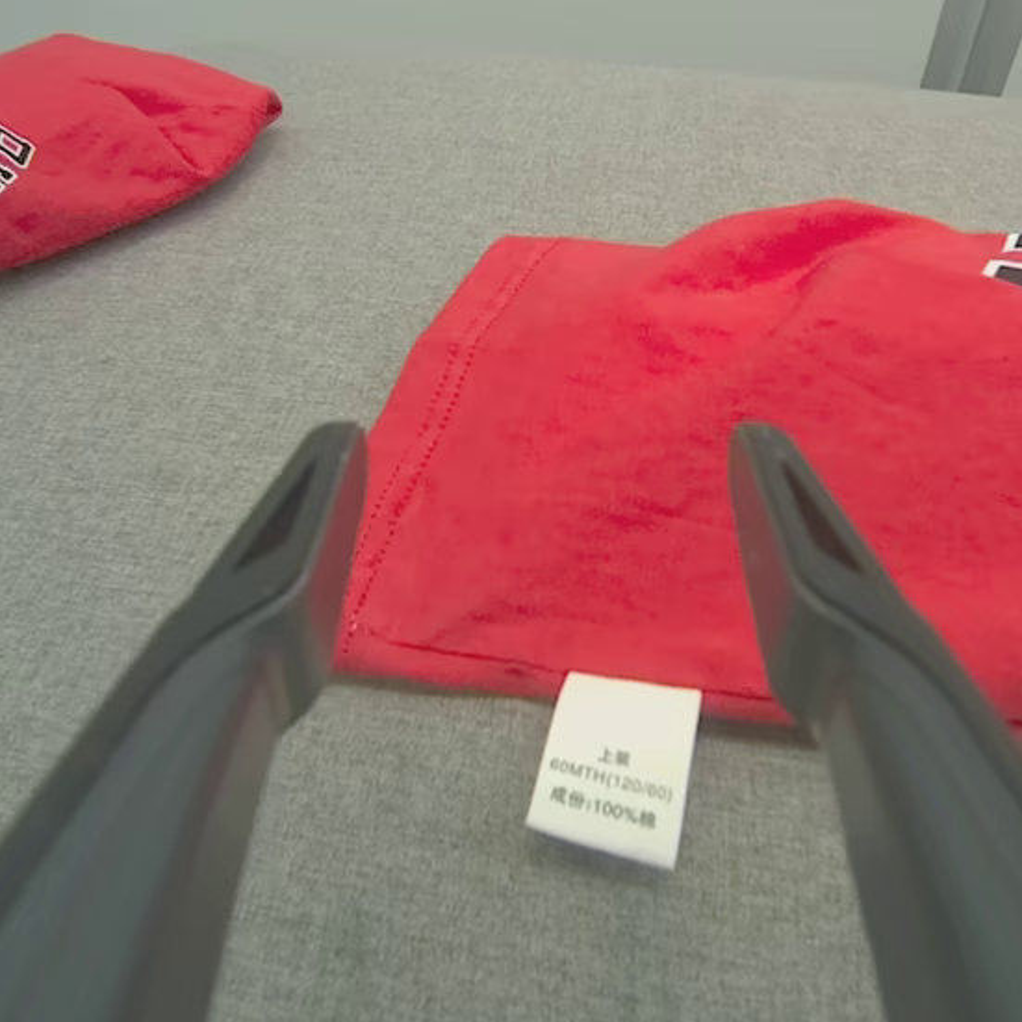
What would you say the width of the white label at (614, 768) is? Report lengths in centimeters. 2.6 centimeters
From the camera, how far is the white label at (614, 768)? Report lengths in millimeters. 160 millimeters
